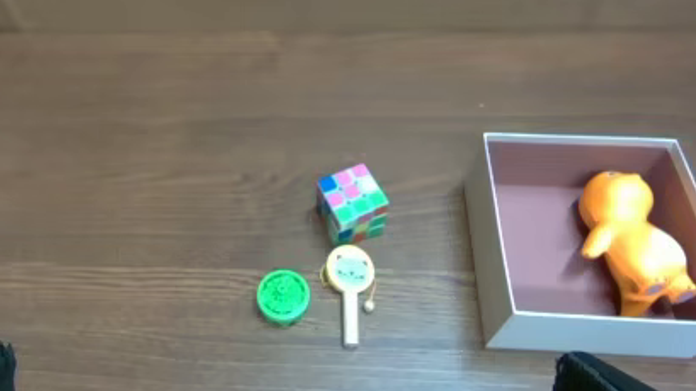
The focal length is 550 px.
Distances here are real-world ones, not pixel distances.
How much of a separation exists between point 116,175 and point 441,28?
485mm

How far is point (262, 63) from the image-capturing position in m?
0.737

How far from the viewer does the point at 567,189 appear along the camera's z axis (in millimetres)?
651

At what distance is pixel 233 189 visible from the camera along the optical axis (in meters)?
0.628

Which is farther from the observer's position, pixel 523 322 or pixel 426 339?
pixel 426 339

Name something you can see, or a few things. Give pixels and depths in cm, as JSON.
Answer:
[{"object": "disc", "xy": [283, 298], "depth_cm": 53.9}, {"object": "cube", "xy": [354, 201], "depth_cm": 56.3}]

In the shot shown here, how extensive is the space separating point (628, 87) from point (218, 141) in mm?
530

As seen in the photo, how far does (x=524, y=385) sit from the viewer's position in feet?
1.752

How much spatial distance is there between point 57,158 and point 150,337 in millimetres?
265

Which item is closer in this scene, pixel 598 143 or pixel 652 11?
pixel 598 143

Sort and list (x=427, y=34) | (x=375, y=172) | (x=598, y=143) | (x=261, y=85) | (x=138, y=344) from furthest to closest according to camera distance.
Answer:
(x=427, y=34) → (x=261, y=85) → (x=375, y=172) → (x=598, y=143) → (x=138, y=344)

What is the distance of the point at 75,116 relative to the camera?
26.46 inches

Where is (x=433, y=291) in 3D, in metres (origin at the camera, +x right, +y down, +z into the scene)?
(0.084, 0.097, 0.577)

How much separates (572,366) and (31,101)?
757mm

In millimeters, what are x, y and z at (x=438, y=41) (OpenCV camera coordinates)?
(123, -214, 778)

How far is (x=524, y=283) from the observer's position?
0.587m

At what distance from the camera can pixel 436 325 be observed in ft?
1.829

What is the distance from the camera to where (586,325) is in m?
0.487
